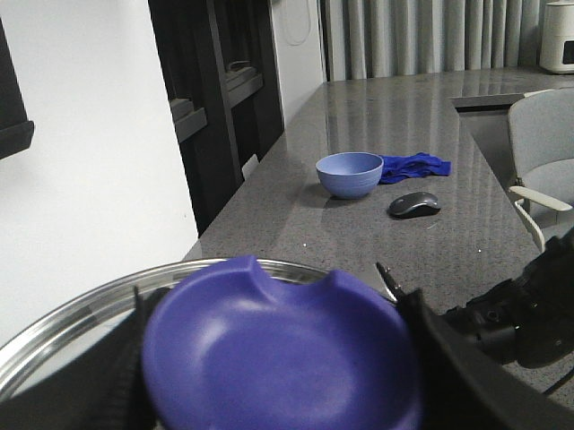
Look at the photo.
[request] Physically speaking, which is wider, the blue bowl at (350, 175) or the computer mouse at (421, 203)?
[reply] the blue bowl
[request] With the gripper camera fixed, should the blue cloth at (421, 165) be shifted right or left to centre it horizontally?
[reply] left
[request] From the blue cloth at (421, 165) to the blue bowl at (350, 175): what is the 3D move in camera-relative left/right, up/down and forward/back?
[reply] left 19 centimeters / down 3 centimeters / back 14 centimeters
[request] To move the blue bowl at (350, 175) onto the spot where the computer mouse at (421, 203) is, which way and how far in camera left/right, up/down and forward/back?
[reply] right 13 centimeters / down 6 centimeters / back 6 centimeters
